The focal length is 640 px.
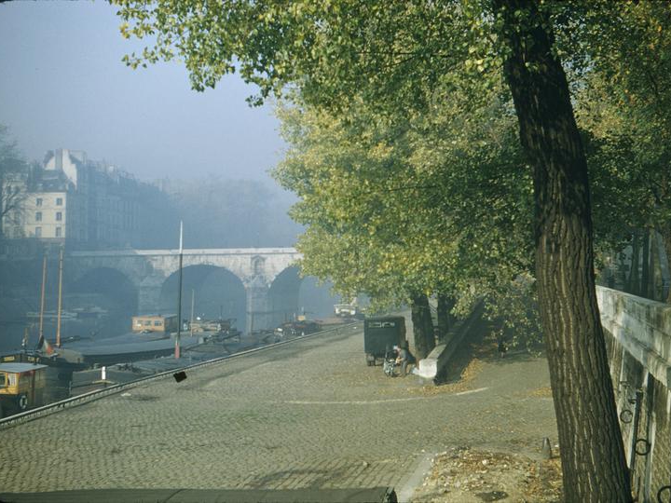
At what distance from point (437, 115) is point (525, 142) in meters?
15.7

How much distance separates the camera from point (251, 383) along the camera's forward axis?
30212mm

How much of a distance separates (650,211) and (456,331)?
1893cm

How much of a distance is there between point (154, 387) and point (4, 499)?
2444cm

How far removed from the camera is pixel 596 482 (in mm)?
7536

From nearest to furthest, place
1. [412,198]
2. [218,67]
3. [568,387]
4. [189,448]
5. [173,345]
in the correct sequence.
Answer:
[568,387], [218,67], [412,198], [189,448], [173,345]

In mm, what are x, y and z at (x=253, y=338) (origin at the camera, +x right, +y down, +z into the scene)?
(-6917, 7400, 54590)

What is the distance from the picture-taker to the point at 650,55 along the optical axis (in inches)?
528

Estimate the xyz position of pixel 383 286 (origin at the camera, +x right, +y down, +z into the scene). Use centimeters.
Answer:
(206, 150, 2748)

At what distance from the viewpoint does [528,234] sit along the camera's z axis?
13.7m

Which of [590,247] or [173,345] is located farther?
[173,345]

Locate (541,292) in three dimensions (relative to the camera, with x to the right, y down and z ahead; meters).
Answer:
(2.65, 0.53, 8.17)

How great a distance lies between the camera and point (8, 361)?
35720 millimetres

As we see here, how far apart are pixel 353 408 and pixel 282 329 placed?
3841 cm

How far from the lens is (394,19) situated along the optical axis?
500 inches

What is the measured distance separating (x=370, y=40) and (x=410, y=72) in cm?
122

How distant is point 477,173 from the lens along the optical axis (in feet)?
42.9

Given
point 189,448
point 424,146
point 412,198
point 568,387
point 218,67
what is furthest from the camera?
point 424,146

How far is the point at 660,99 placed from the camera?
45.1 feet

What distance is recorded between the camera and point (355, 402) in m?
24.3

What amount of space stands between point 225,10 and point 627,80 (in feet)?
27.2

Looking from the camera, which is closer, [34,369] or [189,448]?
[189,448]

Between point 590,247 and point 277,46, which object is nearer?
point 590,247
